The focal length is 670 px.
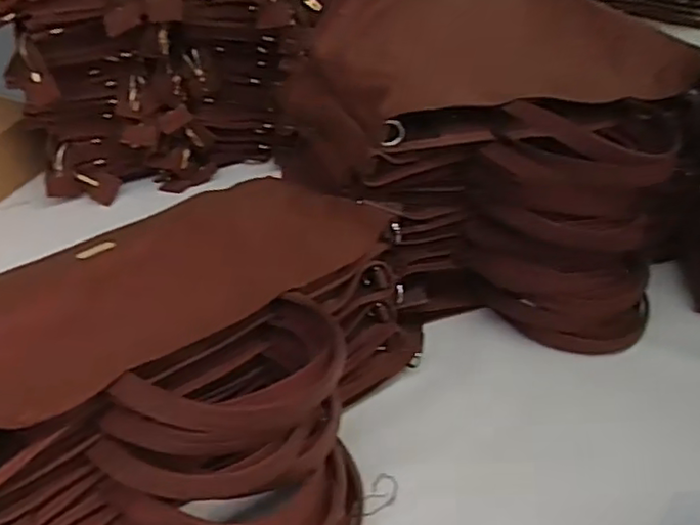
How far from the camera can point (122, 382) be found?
15.73 inches

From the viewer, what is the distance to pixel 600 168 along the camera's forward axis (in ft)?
1.694

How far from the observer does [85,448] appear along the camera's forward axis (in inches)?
16.19

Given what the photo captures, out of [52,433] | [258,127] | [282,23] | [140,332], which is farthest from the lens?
[258,127]

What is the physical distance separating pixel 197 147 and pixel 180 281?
16.64 inches

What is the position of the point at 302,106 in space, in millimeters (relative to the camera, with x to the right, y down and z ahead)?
(-43, -140, 606)

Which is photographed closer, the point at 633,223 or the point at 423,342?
the point at 633,223

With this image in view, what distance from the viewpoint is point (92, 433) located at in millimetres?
413

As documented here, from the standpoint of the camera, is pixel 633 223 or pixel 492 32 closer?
pixel 633 223

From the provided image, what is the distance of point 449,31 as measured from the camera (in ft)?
1.975

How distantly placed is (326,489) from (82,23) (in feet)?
2.067

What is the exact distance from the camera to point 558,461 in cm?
49.8

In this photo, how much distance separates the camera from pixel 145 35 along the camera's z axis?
78.2 cm

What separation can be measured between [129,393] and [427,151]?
0.298 meters

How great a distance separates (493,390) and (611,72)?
0.976ft

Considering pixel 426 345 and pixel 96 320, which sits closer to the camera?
pixel 96 320

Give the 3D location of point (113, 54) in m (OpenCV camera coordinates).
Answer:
(-0.288, -0.252, 0.816)

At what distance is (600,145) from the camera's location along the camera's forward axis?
0.518 metres

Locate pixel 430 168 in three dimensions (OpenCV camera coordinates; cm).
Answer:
(6.7, -7.8, 55.9)

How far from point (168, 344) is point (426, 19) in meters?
0.383

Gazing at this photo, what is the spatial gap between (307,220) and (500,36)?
238 mm

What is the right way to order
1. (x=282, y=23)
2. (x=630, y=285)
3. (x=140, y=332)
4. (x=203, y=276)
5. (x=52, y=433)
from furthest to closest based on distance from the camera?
(x=282, y=23) > (x=630, y=285) > (x=203, y=276) > (x=140, y=332) > (x=52, y=433)

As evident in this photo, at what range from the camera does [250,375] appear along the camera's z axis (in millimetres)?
466
